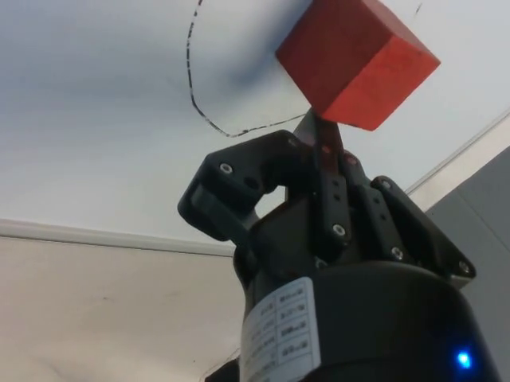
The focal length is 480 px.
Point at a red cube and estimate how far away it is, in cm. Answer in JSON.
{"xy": [351, 56], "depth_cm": 22.4}
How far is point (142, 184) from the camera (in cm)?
32.3
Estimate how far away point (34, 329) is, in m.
0.42
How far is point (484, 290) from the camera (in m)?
0.94
